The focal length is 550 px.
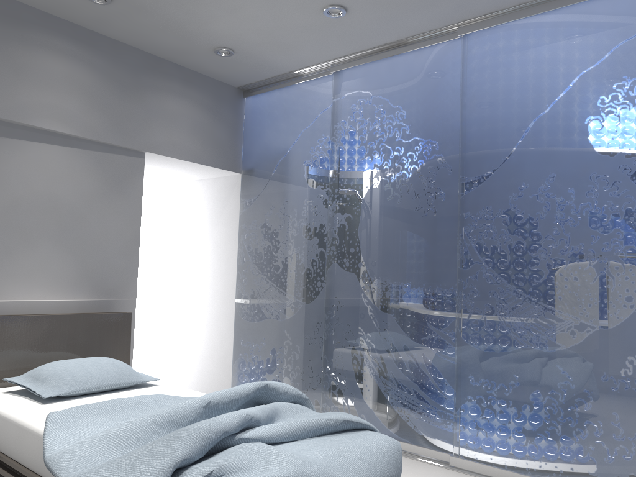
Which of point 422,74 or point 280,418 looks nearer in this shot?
point 280,418

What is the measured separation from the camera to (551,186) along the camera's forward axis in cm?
306

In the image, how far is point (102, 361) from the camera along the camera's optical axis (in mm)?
3217

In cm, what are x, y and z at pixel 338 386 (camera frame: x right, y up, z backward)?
(14, -106, -394)

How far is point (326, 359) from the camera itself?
4.03 meters

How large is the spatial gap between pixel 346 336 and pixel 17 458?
215 centimetres

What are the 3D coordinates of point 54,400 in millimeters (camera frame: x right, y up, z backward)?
(-1366, -840, -2860)

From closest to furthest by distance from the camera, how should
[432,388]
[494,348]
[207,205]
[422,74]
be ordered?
[494,348]
[432,388]
[422,74]
[207,205]

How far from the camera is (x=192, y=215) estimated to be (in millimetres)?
5289

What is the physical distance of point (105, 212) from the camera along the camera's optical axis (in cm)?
389

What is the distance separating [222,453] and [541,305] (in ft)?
6.52

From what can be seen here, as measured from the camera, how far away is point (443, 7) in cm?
330

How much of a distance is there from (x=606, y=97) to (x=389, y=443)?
6.90 feet

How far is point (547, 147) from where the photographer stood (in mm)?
3091

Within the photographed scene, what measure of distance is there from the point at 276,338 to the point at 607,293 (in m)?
2.47

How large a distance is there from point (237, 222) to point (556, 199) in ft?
8.92

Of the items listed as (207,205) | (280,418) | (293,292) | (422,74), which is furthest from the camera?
(207,205)

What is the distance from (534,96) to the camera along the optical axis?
10.4ft

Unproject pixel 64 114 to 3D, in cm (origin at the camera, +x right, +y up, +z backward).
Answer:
(-167, 82, -363)

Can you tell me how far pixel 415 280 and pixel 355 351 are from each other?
2.27 ft

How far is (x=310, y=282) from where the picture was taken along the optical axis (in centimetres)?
422

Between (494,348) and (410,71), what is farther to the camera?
(410,71)

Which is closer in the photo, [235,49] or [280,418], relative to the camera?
[280,418]
